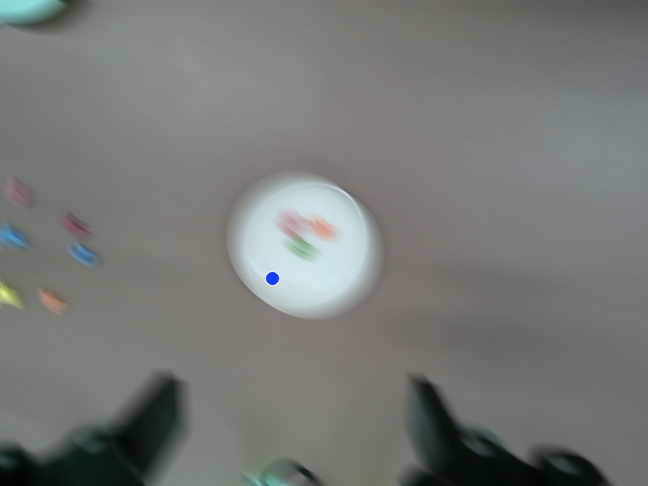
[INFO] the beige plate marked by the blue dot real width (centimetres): 20
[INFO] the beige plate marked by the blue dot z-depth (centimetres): 59
